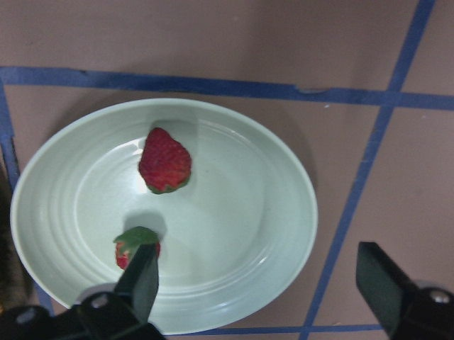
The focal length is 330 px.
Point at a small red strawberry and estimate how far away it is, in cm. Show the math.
Location: (164, 164)
Edge pixels: (144, 146), (184, 185)
Span in the image = √((184 − 144)² + (185 − 146)²) = 56 px
True span ≈ 3.2 cm
Depth = focal length × true span / span in the image = 330 × 3.2 / 56 = 18.9 cm
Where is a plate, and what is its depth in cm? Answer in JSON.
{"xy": [237, 229], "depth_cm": 24.7}
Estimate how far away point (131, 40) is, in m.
0.182
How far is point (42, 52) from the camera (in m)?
0.181
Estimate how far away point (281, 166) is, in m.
0.210
